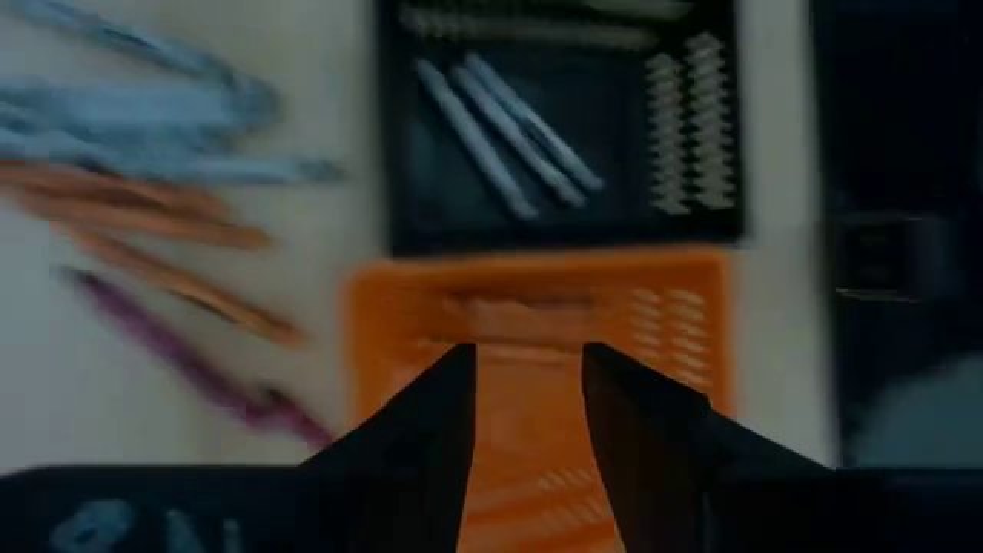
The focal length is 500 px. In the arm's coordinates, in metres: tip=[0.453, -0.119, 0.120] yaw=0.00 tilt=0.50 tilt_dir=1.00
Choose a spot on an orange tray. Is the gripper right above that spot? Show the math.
Orange tray: at (639, 300)
Going straight down, the gripper lands at: (442, 341)
Gap right in the image: about 0.097 m
Gap up in the image: about 0.019 m
Image right, in the arm's axes = (cos(yaw), sin(yaw)) = (cos(0.00), sin(0.00)) = (1.000, 0.000)
Image up, in the arm's axes = (-sin(yaw), cos(yaw)) = (0.000, 1.000)
Move = gap right * image right + gap up * image up = 0.097 * (1.000, 0.000) + 0.019 * (0.000, 1.000) = (0.097, 0.019) m
New position = tip + move = (0.453, -0.119) + (0.097, 0.019) = (0.550, -0.100) m
Distance to move = sqrt(0.097^2 + 0.019^2) = 0.099 m
Lined up (within 0.02 m)? 0.099 >= 0.02, so no
